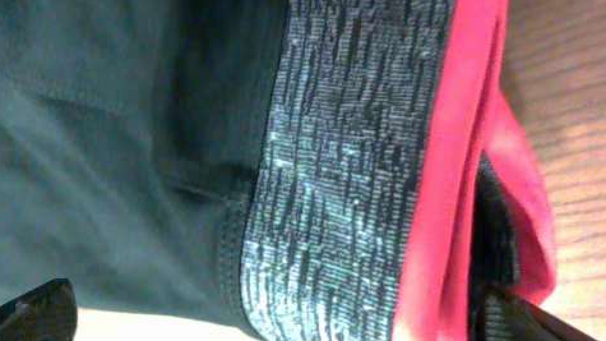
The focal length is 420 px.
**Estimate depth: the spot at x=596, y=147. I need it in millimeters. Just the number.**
132

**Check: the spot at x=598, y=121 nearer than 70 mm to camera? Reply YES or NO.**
NO

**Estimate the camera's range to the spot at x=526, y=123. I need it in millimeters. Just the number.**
132

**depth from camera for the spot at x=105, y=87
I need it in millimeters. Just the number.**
146

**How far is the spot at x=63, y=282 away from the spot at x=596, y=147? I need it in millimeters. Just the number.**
153

